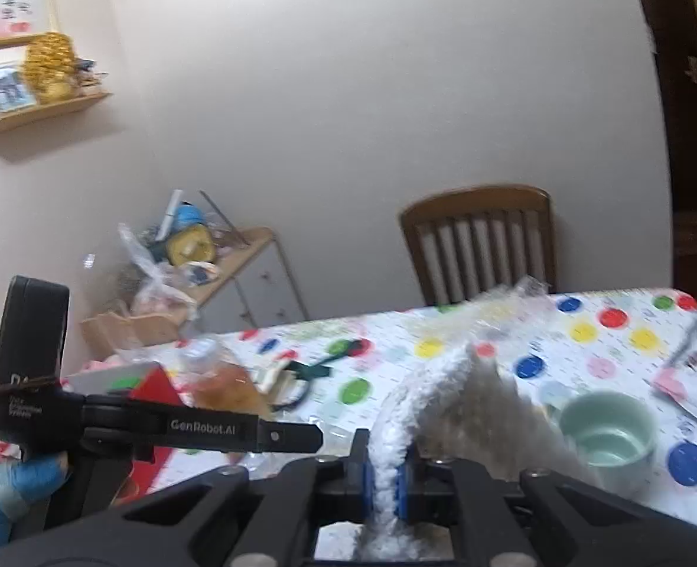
For this image, is the point at <158, 436> less than 39 centimetres away from the camera? Answer yes or no.
Yes.
The point at <192, 265> — depth (centimeters)? Digits only.
114
Taking 50 centimetres as the threshold, is the point at <178, 68> beyond it from the camera? Answer yes or no.
Yes.
Looking at this photo, is the point at <628, 462> farther from the camera than the point at <170, 74>? Answer yes or no.
No.
the point at <403, 142> further than 70 centimetres from cam
Answer yes or no.
Yes.
Can you tell how far the point at <205, 25> is from the camera (centimeters)? Digits only.
117
